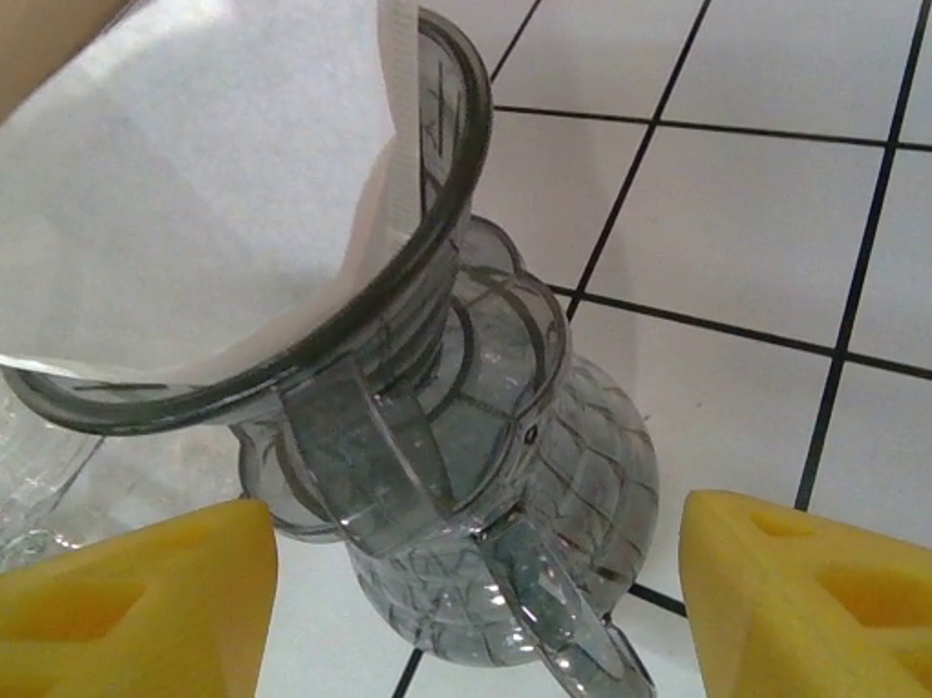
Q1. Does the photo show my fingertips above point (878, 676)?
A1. Yes.

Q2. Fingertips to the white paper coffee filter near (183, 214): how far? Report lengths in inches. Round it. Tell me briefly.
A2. About 4 inches from the white paper coffee filter near (183, 214).

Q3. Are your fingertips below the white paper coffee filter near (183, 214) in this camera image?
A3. Yes.

